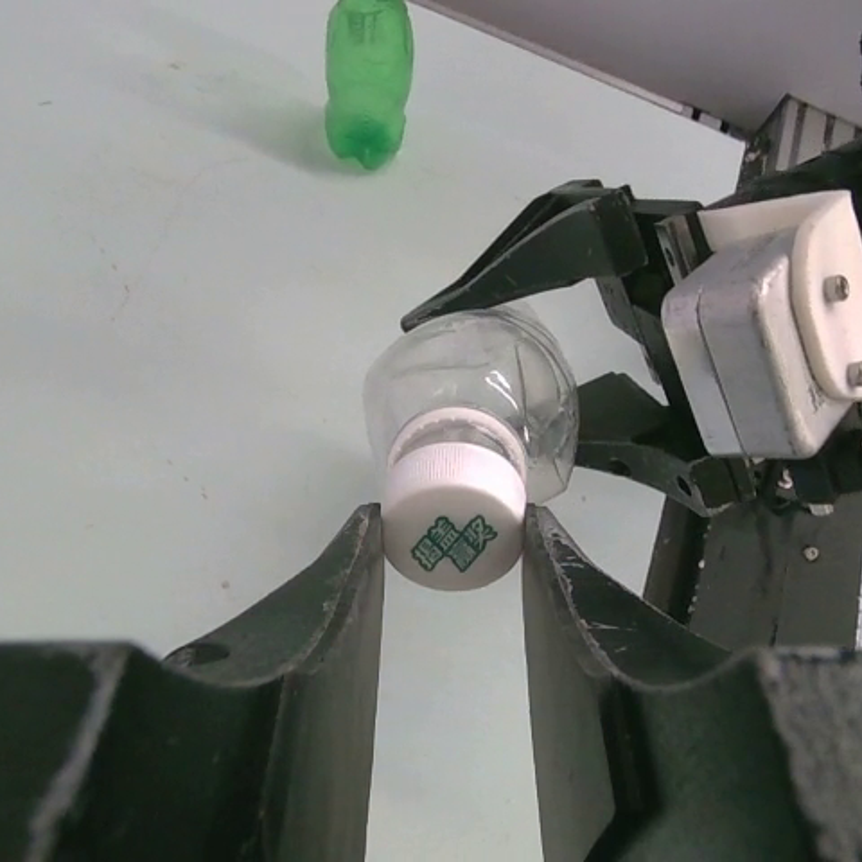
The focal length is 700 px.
**Question:** For an observer way out past the green bottle located at column 370, row 31 and the small round white plastic cap located at column 453, row 501, facing the camera, which would be the foreground object, the green bottle located at column 370, row 31 or the small round white plastic cap located at column 453, row 501?
1) the small round white plastic cap 2) the green bottle
**Answer:** 2) the green bottle

**Question:** Does `assert z(the small round white plastic cap located at column 453, row 501) <= z(the green bottle located at column 370, row 31)` pass, with z the distance along the camera's optical axis?
1) no 2) yes
**Answer:** 2) yes

